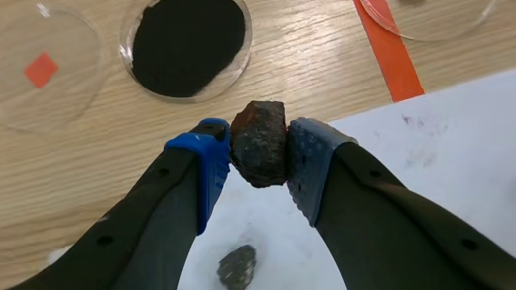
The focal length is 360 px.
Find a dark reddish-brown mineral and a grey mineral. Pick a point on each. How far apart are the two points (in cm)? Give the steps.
Dark reddish-brown mineral: pixel (259, 144), depth ≈ 13.3 cm
Grey mineral: pixel (237, 268), depth ≈ 19.2 cm
Gap across the image ≈ 6.8 cm
Depth gap = 19.2 - 13.3 = 5.9 cm
Total distance = sqrt(gap across the image^2 + depth gap^2) = sqrt(6.8^2 + 5.9^2) = 9.0 cm
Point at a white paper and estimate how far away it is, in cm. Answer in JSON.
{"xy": [430, 155], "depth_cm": 21.3}
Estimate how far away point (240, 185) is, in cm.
21.9
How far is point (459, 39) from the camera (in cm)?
22.7
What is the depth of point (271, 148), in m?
0.134
